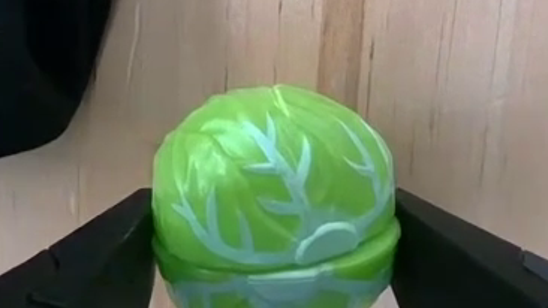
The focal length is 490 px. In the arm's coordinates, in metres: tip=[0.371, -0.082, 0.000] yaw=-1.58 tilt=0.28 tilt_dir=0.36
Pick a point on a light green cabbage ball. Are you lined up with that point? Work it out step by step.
Light green cabbage ball: at (276, 225)
Spot straight below the gripper: (278, 214)
Error right in the image ≈ 0.000 m
Error up in the image ≈ 0.007 m (measured in the arm's xy plane; from this camera angle, the point appears below the landing spot)
Image right, in the arm's axes = (cos(yaw), sin(yaw)) = (cos(-1.58), sin(-1.58)) = (-0.009, -1.000)
Image up, in the arm's axes = (-sin(yaw), cos(yaw)) = (1.000, -0.009)
Move = error right × image right + error up × image up = 0.000 × (-0.009, -1.000) + 0.007 × (1.000, -0.009) = (0.007, 0.000) m
Goal = tip + move = (0.371, -0.082) + (0.007, 0.000) = (0.378, -0.082) m
Length of the move = √(0.007² + 0.000²) = 0.007 m
Lined up (within 0.02 m)? 0.007 < 0.02, so yes
